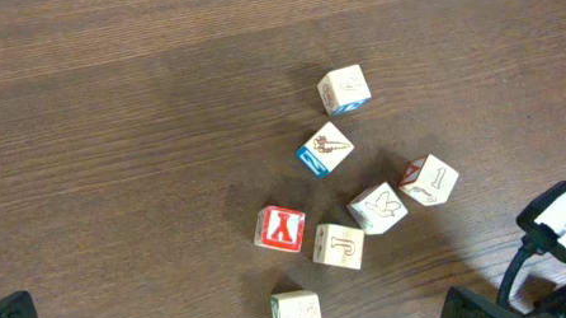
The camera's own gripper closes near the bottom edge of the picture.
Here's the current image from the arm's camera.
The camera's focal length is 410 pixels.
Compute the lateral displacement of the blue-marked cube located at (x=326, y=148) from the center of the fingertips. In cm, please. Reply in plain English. About 6.7 centimeters right, I think.
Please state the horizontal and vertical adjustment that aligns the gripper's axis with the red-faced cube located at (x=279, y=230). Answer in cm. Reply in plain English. The gripper should go 2.8 centimeters right and 10.9 centimeters down.
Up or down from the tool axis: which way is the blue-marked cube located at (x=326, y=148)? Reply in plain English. It's down.
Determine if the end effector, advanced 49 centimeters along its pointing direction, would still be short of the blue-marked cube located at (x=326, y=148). No
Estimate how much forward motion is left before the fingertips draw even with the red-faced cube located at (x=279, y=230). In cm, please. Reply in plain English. Approximately 18.8 centimeters.
